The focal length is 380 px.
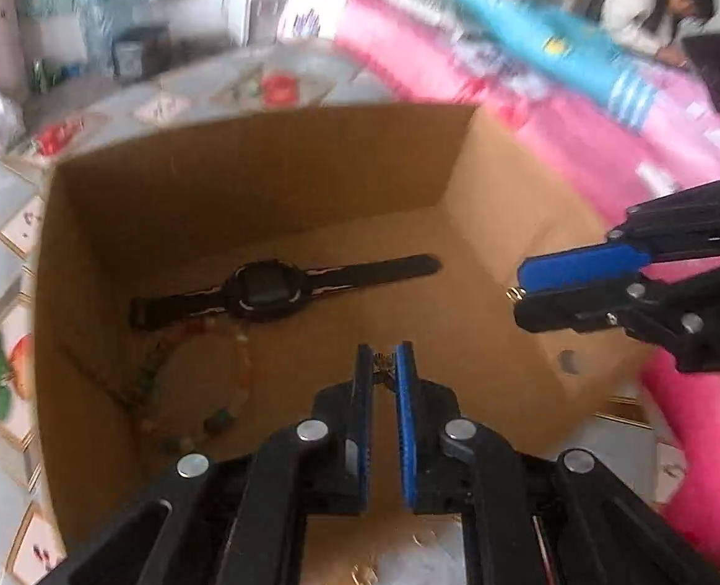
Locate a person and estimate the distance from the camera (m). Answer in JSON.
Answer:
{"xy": [657, 17], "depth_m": 0.880}

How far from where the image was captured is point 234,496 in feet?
0.22

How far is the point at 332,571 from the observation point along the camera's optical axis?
0.558 feet

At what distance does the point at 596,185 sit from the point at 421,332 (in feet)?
0.94

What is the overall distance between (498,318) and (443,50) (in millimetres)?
458

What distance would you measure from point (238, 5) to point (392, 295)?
1.92 m

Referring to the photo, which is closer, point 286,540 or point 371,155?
point 286,540

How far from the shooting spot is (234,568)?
46 mm

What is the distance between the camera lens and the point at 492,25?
1.943ft

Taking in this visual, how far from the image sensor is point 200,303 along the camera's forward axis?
24.1 centimetres

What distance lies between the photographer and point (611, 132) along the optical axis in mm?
488

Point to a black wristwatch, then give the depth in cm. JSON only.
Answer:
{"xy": [267, 289], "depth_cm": 24.6}

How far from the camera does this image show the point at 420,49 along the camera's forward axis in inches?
19.52

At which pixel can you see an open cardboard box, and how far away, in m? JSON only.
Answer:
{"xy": [508, 196], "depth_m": 0.268}

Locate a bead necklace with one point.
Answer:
[192,394]

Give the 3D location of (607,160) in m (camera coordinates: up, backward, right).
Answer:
(0.176, -0.416, 0.337)

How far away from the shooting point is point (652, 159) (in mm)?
475

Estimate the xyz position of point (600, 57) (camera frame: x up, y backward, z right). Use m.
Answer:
(0.435, -0.505, 0.449)

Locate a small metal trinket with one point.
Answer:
[382, 361]

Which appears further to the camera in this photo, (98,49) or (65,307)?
(98,49)

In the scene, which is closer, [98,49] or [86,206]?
[86,206]

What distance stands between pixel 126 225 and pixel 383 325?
0.18m
